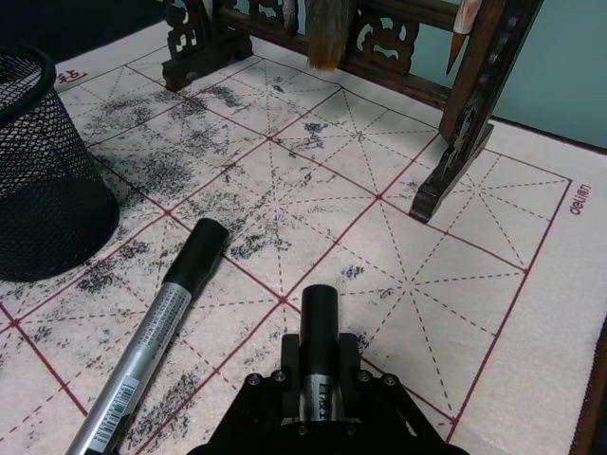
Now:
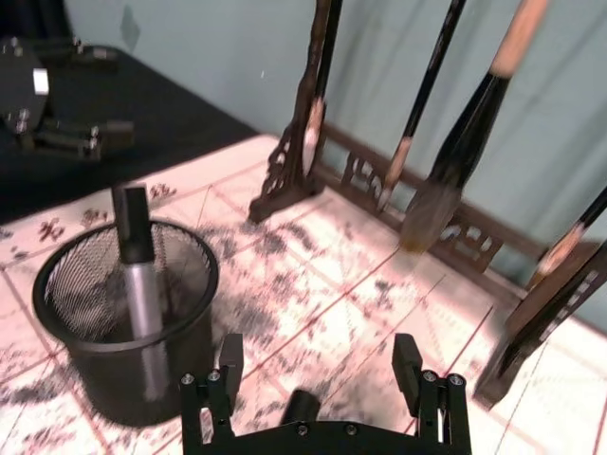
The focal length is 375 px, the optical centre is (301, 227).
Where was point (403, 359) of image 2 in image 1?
on the gripper
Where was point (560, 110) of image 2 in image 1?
out of view
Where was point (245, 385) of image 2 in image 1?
[151, 230]
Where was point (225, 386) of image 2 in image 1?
on the gripper
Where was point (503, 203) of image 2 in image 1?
out of view
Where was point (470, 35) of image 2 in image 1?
out of view
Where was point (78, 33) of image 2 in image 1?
out of view
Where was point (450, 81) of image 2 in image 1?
out of view
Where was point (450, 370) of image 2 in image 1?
[385, 191]
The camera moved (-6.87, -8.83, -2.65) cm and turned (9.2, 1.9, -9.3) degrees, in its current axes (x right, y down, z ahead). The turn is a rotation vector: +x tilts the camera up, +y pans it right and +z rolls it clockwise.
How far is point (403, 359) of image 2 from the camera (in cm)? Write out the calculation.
Match in image 1: it moves with the camera, so can't triangulate
Estimated depth ≈ 14.6 cm
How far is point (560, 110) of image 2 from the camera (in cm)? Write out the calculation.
Match in image 1: out of view, so can't triangulate
Estimated depth ≈ 29.4 cm
